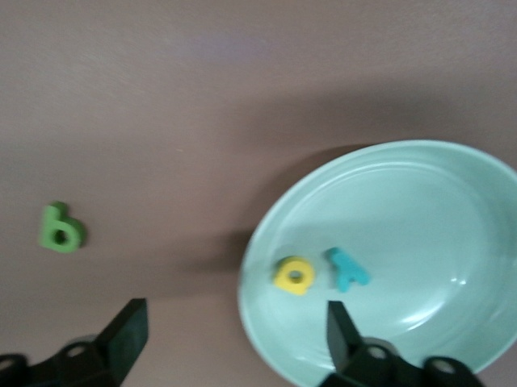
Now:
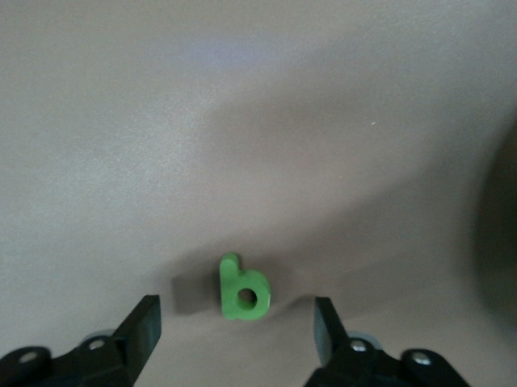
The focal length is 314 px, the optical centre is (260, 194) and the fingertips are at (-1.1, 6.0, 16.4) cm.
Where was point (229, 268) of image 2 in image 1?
[52, 212]
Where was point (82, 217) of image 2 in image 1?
out of view
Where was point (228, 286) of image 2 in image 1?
[47, 225]
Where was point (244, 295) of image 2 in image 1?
[60, 234]
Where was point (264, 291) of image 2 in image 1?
[77, 236]
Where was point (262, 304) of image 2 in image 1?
[73, 244]
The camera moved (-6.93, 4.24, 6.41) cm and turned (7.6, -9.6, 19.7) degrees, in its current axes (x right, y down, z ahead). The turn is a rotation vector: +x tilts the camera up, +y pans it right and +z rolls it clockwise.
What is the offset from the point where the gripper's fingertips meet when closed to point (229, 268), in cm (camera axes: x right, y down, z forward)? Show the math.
Match in image 1: (52, 212)
Lens distortion: small
Without the rotation = (52, 212) rotated by (-7.6, 9.6, -19.7) degrees = (139, 307)
Parallax in x = 139 - 229 = -90 px
Pixels from centre = 139 - 260 = -121 px
Depth = (focal length * move right - pixels from centre * move ahead) / parallax = (314 * (-6.93) - (-121) * 6.41) / (-90) = (-2176.02 - (-775.61)) / (-90) = -1400.41 / (-90) = 15.6 cm
Right of the camera = (x - centre x) * depth / focal length = (229 - 260) * 15.6 / 314 = -1.5 cm
Down from the camera = (y - centre y) * depth / focal length = (268 - 194) * 15.6 / 314 = 3.7 cm
From the fingertips = (right, down, depth) - fingertips = (-1.5, 3.7, 15.6) - (-1.1, 6.0, 16.4) = (-0.4, -2.3, -0.8) cm
Between the fingers? no
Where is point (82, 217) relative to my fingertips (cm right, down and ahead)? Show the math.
Match in image 1: out of view, so can't triangulate
Depth: about 15.7 cm
Right of the camera = (x - centre x) * depth / focal length = (82 - 260) * 15.7 / 314 = -8.9 cm
Down from the camera = (y - centre y) * depth / focal length = (217 - 194) * 15.7 / 314 = 1.1 cm
From the fingertips = (right, down, depth) - fingertips = (-8.9, 1.1, 15.7) - (-1.1, 6.0, 16.4) = (-7.8, -4.9, -0.7) cm
Between the fingers? no
